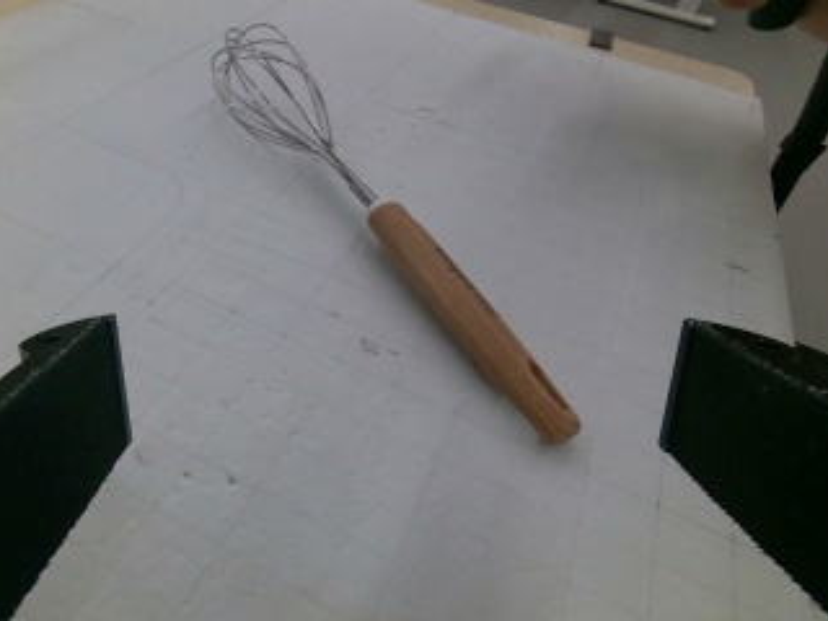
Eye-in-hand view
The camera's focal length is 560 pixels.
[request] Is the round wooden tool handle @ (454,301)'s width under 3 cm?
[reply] Yes
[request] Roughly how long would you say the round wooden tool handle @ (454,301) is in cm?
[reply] It comes to about 12.1 cm.
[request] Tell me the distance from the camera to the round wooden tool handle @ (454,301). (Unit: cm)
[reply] Roughly 21.5 cm.
